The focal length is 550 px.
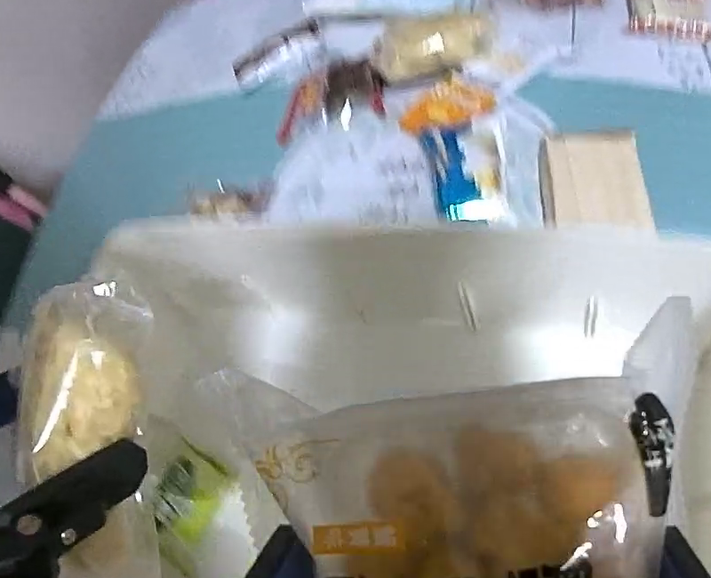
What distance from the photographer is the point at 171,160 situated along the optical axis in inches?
17.00

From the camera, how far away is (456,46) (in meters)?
0.335

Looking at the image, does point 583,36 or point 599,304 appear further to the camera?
point 583,36

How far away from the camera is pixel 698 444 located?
20.2cm

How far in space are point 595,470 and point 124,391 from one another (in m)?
0.130

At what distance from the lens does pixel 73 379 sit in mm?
146

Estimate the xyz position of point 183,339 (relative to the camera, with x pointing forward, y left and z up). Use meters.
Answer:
(0.329, 0.109, -0.028)

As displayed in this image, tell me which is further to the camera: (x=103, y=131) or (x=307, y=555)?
(x=103, y=131)

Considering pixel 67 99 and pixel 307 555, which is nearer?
pixel 307 555

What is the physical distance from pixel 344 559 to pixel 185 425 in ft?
0.728

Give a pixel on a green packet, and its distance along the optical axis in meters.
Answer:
[190, 487], 0.270 meters

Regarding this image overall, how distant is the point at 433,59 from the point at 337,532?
31.9 centimetres

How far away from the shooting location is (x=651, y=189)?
10.93 inches

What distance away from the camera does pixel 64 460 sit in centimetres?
14.3

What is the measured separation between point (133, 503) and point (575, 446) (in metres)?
0.134

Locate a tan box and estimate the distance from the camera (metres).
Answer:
[595,178], 0.276 metres

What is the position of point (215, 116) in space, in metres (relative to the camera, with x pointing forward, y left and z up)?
(0.439, 0.123, 0.149)

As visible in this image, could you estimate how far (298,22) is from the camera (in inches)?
18.55

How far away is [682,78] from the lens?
310 mm
